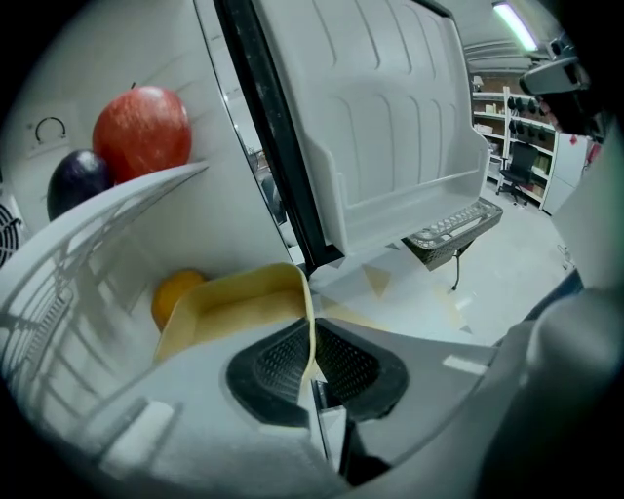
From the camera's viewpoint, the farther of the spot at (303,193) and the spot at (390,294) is the spot at (390,294).
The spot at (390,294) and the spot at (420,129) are 26.3 centimetres apart.
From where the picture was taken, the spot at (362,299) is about 21.6 centimetres away.
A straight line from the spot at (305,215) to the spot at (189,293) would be 17.3 centimetres long.
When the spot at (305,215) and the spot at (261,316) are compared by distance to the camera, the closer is the spot at (261,316).
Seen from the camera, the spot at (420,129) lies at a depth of 15.5 centimetres.
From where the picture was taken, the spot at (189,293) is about 14.4 centimetres away.
